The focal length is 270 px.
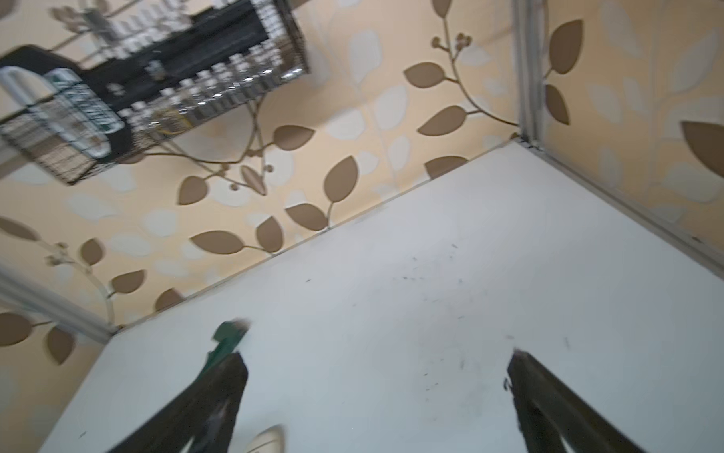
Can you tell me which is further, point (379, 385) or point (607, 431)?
point (379, 385)

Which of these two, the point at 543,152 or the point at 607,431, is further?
the point at 543,152

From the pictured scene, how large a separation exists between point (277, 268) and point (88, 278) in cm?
46.3

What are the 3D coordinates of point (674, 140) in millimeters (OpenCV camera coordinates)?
(401, -104, 317)

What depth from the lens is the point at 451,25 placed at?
1.521 ft

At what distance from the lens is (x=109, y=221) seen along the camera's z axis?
0.613 metres

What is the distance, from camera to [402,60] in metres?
0.487

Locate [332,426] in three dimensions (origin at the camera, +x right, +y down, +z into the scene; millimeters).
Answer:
(-35, 234, 350)

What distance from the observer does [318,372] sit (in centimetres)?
40.8

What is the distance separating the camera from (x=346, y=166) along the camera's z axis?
0.595 meters

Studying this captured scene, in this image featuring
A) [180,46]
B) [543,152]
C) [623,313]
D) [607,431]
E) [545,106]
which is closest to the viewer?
[607,431]

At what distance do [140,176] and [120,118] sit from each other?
0.825 ft

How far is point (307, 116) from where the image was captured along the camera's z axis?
0.527 meters

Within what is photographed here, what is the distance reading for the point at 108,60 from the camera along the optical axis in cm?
31.5

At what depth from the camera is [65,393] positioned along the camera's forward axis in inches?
27.24

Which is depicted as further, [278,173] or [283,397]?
[278,173]

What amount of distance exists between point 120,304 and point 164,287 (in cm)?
13.0

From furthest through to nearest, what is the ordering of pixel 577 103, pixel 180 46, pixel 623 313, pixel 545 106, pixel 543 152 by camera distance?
pixel 543 152, pixel 545 106, pixel 577 103, pixel 180 46, pixel 623 313

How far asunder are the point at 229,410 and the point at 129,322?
3.064 feet

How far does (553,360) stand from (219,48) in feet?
1.643

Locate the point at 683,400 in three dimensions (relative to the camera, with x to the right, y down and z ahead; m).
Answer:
(0.284, 0.145, 0.227)

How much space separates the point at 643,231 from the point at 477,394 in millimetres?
291

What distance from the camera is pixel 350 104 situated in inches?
20.58
